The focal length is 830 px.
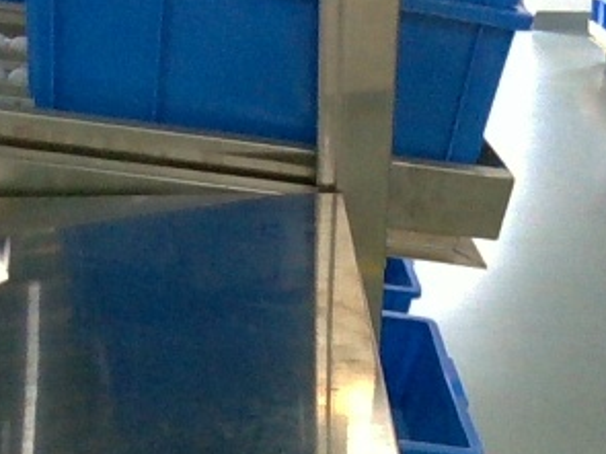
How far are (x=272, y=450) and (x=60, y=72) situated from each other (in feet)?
1.726

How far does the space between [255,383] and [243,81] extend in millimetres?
409

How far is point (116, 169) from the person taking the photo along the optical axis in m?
0.769

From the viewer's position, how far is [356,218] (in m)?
0.771

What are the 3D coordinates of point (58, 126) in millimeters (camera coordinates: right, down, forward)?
(-229, -93, 778)

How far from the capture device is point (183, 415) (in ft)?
1.474

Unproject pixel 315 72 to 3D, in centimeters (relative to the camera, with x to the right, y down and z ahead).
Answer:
(1.1, -14.6, 80.9)

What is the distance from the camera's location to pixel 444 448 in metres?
1.082

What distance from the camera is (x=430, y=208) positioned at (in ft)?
2.729

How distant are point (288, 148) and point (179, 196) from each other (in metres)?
0.114

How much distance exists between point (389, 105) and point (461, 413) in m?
0.593

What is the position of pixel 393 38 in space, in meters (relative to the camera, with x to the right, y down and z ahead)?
(0.075, -0.155, 0.705)

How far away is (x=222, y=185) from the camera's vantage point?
0.772 meters

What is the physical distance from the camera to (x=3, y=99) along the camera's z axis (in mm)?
929

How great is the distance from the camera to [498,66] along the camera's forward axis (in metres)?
0.807

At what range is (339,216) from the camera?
710 mm

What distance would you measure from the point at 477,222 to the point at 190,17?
1.131 feet
